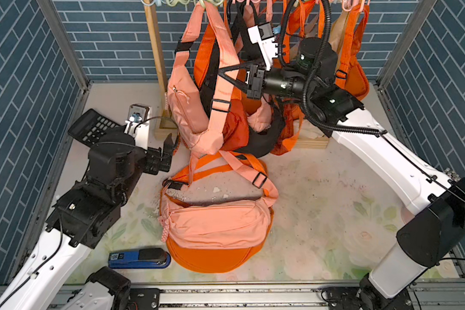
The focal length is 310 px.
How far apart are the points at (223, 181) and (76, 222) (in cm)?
55.4
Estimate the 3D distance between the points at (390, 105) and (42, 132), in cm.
125.4
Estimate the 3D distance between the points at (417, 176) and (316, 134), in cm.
49.6
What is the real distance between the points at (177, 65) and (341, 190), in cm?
61.7
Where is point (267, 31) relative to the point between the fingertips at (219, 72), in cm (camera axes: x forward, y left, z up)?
-6.4, -9.2, 7.1
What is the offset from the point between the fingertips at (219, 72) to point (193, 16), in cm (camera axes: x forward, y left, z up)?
6.5, 6.1, 13.7
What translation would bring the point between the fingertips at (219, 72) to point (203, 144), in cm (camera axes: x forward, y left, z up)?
8.3, 3.7, -16.2
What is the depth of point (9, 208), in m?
0.830
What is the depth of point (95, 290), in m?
0.628
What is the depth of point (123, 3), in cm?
100.0
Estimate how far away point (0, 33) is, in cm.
80.0
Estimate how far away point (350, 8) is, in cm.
73.7
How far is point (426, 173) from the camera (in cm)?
47.2
